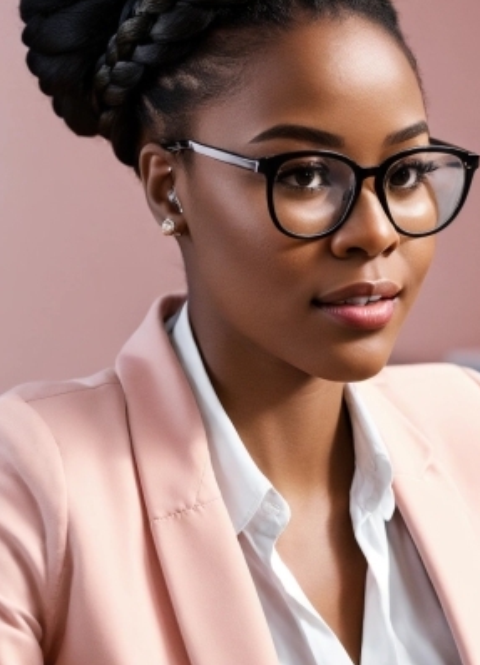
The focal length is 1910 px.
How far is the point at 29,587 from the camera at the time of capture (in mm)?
1171

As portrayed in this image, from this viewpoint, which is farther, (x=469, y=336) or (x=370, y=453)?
(x=469, y=336)

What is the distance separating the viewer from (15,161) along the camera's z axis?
4898mm

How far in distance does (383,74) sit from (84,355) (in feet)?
12.6

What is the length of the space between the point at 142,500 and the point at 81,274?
3.79 meters

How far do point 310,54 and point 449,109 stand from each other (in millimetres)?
4418

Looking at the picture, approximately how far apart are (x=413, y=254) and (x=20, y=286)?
12.3 ft

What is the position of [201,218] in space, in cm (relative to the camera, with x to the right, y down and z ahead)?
(-3, -8, 129)

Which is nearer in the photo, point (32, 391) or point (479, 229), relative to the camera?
point (32, 391)

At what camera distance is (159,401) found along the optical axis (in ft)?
4.28

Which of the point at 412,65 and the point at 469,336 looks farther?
the point at 469,336

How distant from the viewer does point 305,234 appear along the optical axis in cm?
121

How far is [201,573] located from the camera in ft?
3.94

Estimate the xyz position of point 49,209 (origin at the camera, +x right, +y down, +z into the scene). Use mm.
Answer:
(-489, -314, 4958)

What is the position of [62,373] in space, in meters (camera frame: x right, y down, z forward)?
(-0.46, 0.11, 5.00)

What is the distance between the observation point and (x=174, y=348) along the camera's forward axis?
4.54ft

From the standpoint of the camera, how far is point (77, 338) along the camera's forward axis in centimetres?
502

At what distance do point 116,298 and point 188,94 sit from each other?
3.77 meters

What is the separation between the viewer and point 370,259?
1208mm

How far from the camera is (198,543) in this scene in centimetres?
122

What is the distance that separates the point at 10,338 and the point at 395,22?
3.67 m
